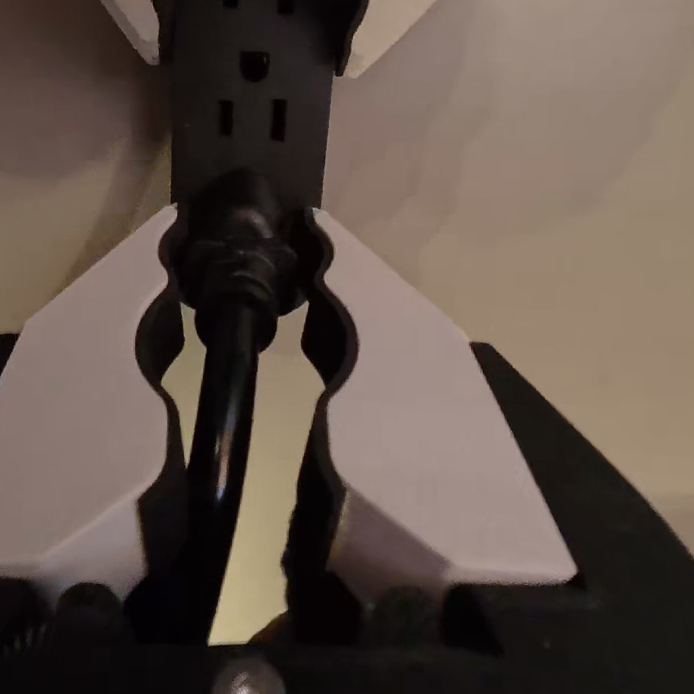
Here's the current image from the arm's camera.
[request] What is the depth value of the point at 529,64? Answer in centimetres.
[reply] Approximately 17.2 cm
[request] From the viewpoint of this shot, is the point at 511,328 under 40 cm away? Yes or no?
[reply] Yes
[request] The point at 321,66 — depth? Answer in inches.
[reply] Approximately 5.5 in
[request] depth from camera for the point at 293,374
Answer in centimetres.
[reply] Approximately 19.7 cm
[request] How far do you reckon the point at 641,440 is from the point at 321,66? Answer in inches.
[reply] Approximately 6.6 in
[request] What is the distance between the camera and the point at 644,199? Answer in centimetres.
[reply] Approximately 19.5 cm
